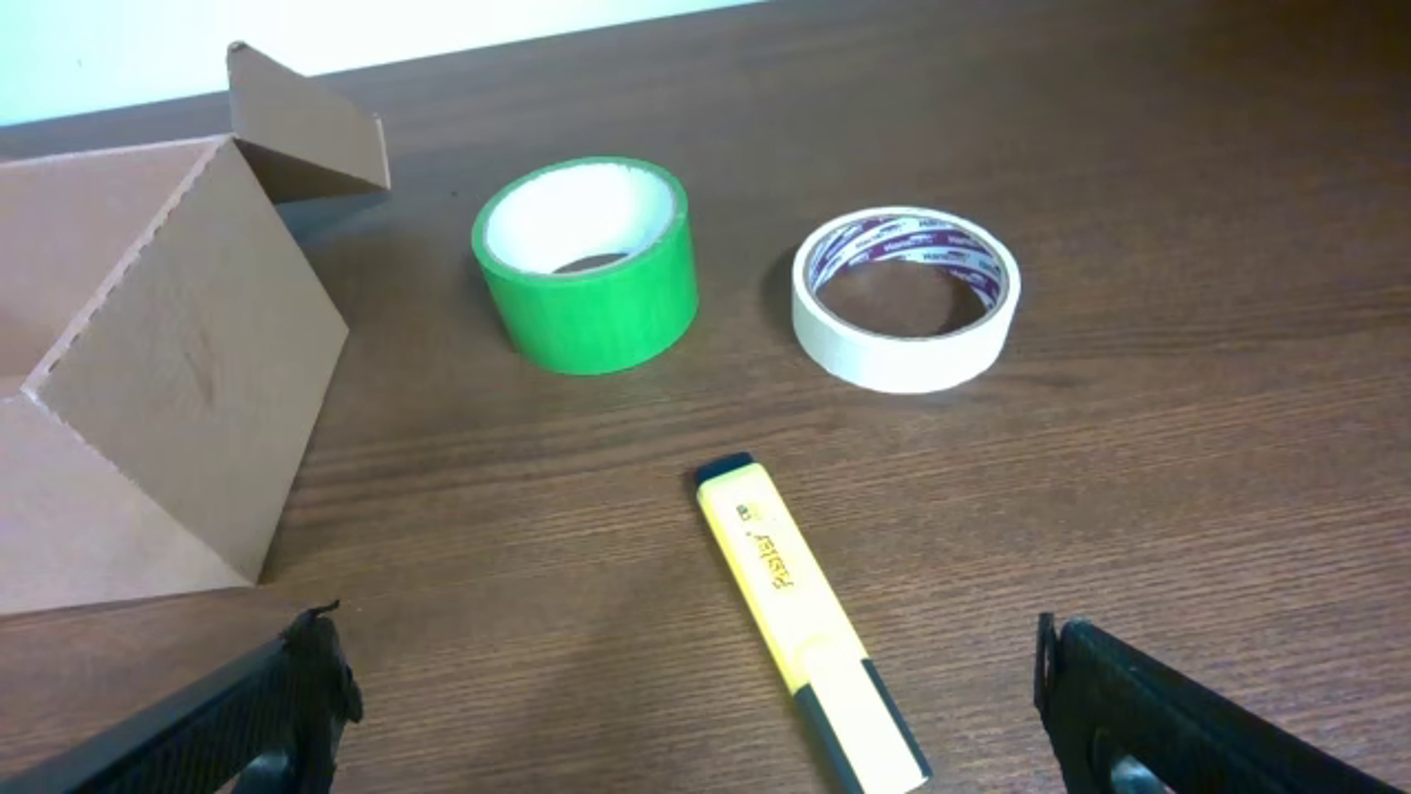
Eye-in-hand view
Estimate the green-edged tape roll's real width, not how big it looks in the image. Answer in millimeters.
81
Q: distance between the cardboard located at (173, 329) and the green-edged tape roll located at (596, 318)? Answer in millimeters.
138
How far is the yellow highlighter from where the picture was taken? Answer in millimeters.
204
